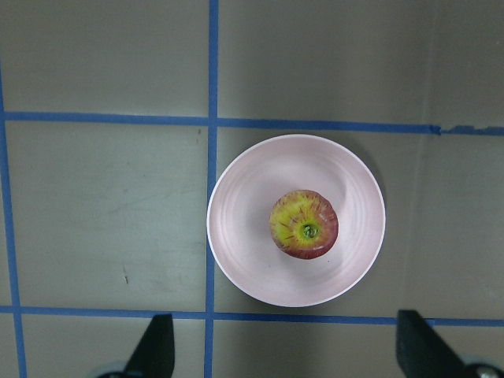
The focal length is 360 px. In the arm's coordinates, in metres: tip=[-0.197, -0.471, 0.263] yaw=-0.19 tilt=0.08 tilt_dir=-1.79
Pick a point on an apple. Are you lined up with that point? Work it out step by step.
Apple: at (303, 220)
Where the gripper would land: (265, 197)
Gap right in the image ~ 0.035 m
Gap up in the image ~ -0.009 m
Image right, in the arm's axes = (cos(yaw), sin(yaw)) = (cos(-0.19), sin(-0.19)) = (0.982, -0.189)
Image up, in the arm's axes = (-sin(yaw), cos(yaw)) = (0.189, 0.982)
Move = gap right * image right + gap up * image up = 0.035 * (0.982, -0.189) + (-0.009) * (0.189, 0.982) = (0.033, -0.015) m
Target = tip + move = (-0.197, -0.471) + (0.033, -0.015) = (-0.164, -0.486) m
Distance to move = sqrt(0.033**2 + (-0.015)**2) = 0.036 m
Lined up (within 0.02 m)? 0.036 >= 0.02, so no
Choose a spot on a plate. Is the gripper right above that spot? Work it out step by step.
Plate: at (282, 164)
Where the gripper would land: (265, 197)
Gap right in the image ~ 0.019 m
Gap up in the image ~ 0.038 m
Image right, in the arm's axes = (cos(yaw), sin(yaw)) = (cos(-0.19), sin(-0.19)) = (0.982, -0.189)
Image up, in the arm's axes = (-sin(yaw), cos(yaw)) = (0.189, 0.982)
Move = gap right * image right + gap up * image up = 0.019 * (0.982, -0.189) + 0.038 * (0.189, 0.982) = (0.026, 0.034) m
Target = tip + move = (-0.197, -0.471) + (0.026, 0.034) = (-0.171, -0.437) m
Distance to move = sqrt(0.026**2 + 0.034**2) = 0.043 m
Lined up (within 0.02 m)? 0.043 >= 0.02, so no
